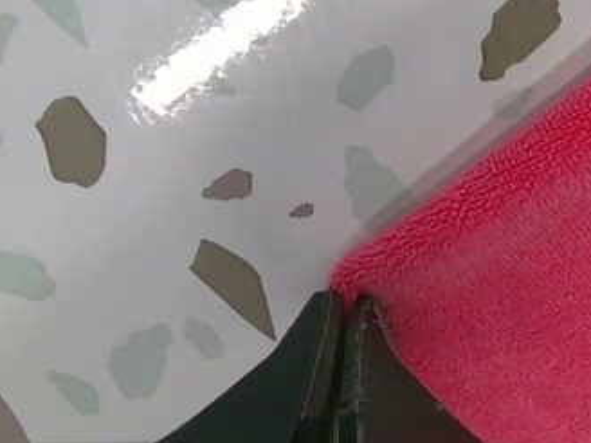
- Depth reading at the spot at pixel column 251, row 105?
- About 0.140 m from the camera.
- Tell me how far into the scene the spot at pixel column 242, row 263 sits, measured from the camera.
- Depth: 0.154 m.
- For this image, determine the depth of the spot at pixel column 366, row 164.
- The camera is 0.140 m from the spot at pixel column 366, row 164.
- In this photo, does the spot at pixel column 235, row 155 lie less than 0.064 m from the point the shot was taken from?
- No.
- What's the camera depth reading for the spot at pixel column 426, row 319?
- Maybe 0.147 m.
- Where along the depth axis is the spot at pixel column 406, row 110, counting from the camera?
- I'd say 0.135 m.
